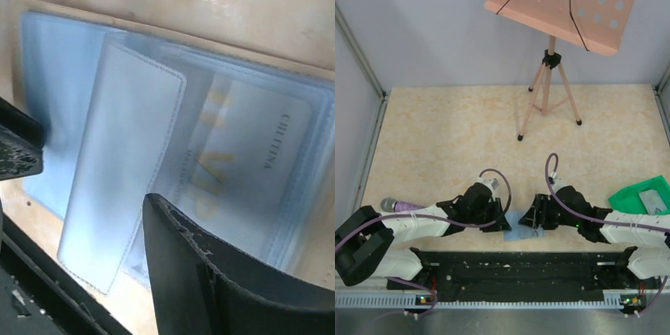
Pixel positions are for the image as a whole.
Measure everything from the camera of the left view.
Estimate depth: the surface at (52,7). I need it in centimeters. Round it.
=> 19 cm.
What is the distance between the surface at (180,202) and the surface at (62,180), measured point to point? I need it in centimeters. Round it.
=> 7 cm.
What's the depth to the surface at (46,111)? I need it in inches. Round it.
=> 8 in.
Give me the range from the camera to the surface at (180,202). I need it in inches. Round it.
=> 6 in.
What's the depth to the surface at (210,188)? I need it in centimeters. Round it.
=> 16 cm.
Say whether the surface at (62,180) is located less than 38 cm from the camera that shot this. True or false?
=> True.
